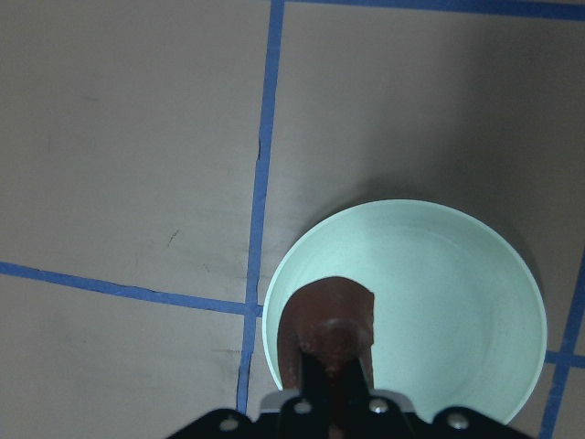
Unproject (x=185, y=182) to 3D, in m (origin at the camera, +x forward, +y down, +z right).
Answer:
(0.334, -0.029, -0.088)

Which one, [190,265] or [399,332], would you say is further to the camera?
[190,265]

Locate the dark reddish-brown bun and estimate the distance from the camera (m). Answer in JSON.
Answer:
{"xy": [331, 315], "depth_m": 0.143}

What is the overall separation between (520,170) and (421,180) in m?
0.067

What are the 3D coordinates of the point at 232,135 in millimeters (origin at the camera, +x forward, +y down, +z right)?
(322, -63, -49)

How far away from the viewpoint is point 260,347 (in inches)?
13.71

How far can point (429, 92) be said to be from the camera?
0.970ft

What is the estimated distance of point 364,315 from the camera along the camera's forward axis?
0.489 ft

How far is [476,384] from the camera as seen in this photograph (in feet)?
1.047

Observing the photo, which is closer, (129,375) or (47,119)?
(47,119)

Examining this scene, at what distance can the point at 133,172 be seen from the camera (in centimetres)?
33.9

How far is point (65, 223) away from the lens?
1.168 ft

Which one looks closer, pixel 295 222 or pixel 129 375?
pixel 295 222

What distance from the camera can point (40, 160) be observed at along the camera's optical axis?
35.0 cm

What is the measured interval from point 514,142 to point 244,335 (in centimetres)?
25.1

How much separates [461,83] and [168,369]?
0.325m

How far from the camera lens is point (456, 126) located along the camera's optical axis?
297mm

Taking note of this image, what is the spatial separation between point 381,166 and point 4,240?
32.8cm
